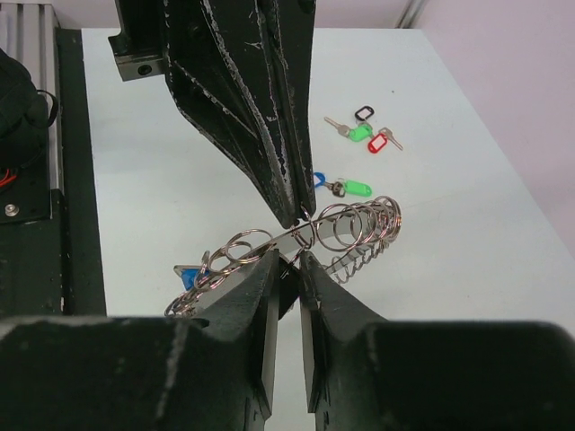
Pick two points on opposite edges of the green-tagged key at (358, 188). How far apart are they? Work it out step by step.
Physical size ≈ 4.6 cm
Opposite edges: (343, 185), (371, 191)
Size in the image = √((371 - 343)² + (191 - 185)²) = 29 px
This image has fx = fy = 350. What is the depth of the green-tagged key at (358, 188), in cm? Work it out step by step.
Distance from the camera = focal length × physical size / size in the image = 350 × 4.6 / 29 = 55.5 cm
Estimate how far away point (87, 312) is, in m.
0.39
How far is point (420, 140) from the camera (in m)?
0.64
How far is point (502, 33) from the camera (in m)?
0.62
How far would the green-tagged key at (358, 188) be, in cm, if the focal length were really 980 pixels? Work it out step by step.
Distance from the camera = focal length × physical size / size in the image = 980 × 4.6 / 29 = 155.4 cm
